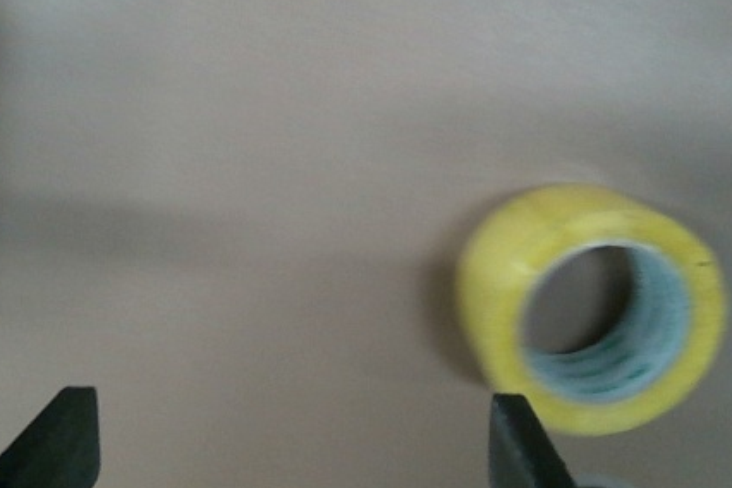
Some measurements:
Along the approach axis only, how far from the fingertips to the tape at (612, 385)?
0.150m or so.
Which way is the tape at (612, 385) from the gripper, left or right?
Right, no doubt.
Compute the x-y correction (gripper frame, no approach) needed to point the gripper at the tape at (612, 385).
The gripper should go 0.142m to the right and 0.051m down.
